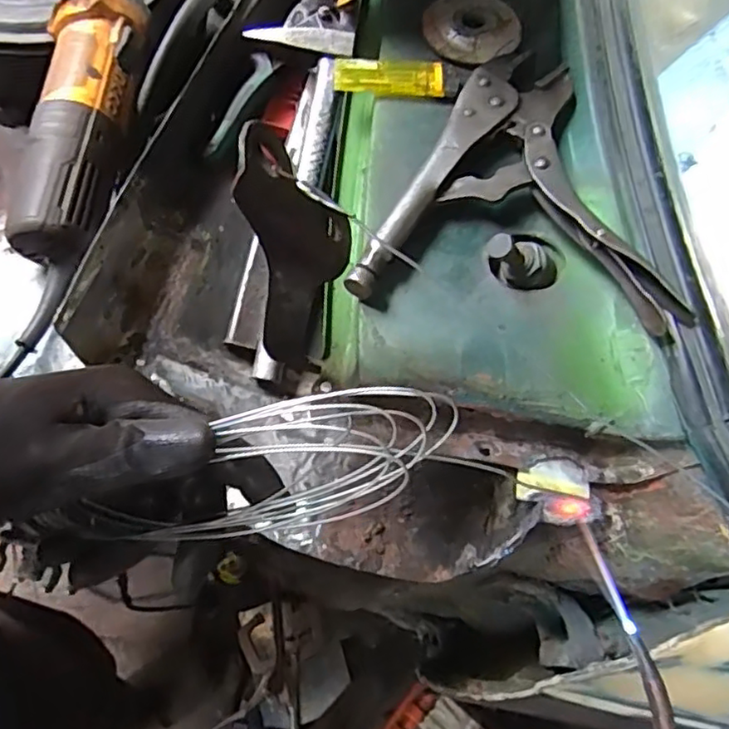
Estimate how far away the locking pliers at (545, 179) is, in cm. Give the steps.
Edge pixels: (344, 286), (673, 288)
Physical size across the line of sight ≈ 19.2 cm
Size in pixels = sqrt((673 - 344)^2 + (288 - 286)^2) = 329 px
Focal length ≈ 630 px
Depth = focal length * physical size / size in pixels = 630 * 19.2 / 329 = 36.8 cm
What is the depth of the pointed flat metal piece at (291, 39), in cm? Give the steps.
Edge pixels: (244, 31), (354, 45)
Physical size across the line of sight ≈ 8.6 cm
Size in pixels = sqrt((354 - 244)^2 + (45 - 31)^2) = 111 px
Depth = focal length * physical size / size in pixels = 630 * 8.6 / 111 = 48.8 cm
